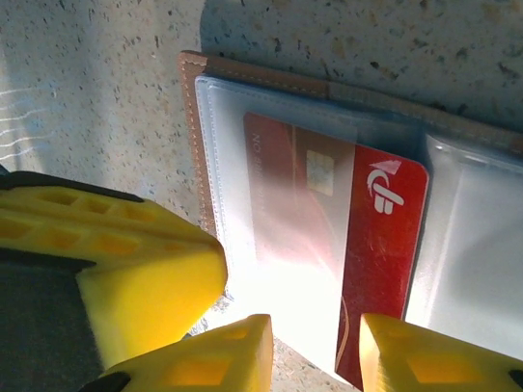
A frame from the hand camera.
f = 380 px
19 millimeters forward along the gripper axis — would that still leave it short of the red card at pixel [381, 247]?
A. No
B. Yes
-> A
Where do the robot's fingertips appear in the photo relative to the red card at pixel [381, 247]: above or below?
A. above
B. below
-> B
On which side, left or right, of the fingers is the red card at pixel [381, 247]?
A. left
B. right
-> B
